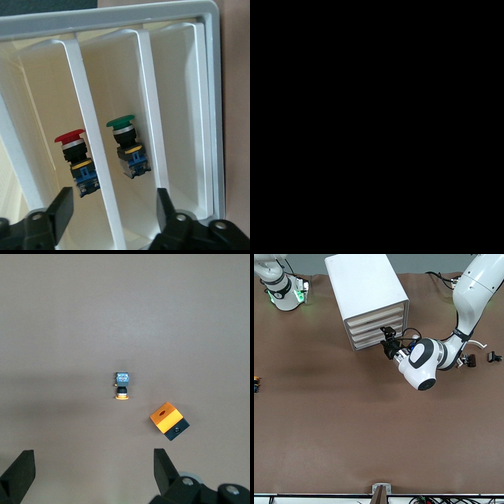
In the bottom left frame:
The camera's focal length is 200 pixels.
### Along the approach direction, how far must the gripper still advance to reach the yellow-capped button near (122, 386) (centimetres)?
41.5 centimetres

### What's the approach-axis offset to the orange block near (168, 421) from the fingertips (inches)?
14.8 inches

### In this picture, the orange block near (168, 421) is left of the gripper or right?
Right

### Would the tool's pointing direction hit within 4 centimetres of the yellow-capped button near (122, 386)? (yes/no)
No

